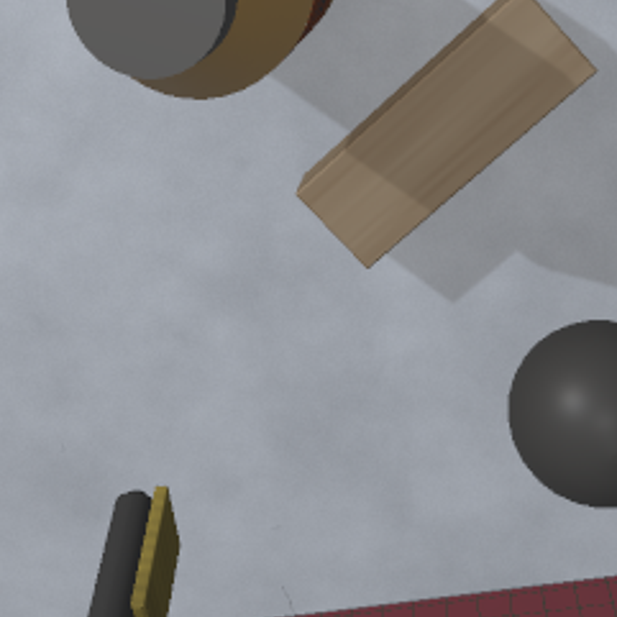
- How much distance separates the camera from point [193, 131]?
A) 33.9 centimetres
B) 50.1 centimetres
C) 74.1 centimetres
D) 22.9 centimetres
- A
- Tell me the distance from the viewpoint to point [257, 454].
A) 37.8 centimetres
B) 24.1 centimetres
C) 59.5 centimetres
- A
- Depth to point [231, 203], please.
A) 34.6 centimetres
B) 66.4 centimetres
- A
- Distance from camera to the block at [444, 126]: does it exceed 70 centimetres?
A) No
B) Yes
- A
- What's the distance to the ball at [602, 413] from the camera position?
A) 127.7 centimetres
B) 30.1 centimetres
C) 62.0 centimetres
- B
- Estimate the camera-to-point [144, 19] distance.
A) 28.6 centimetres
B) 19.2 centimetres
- B
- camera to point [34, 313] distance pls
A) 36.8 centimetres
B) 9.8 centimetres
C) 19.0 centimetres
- A
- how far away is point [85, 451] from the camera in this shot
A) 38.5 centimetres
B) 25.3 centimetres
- A
